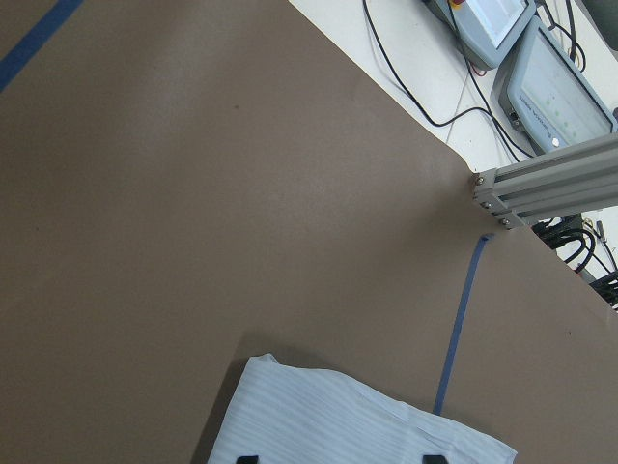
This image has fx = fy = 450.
Of the pair point (43, 390) and point (334, 318), the one farther out is point (334, 318).
Of point (33, 371) and point (483, 291), the camera is closer to point (33, 371).
The photo places point (274, 255) at a depth of 32.9 centimetres.
The distance between the lens and point (55, 35) is 27.1 centimetres.
A string stretched from point (409, 154) to point (483, 291) would measure 15.8 centimetres.
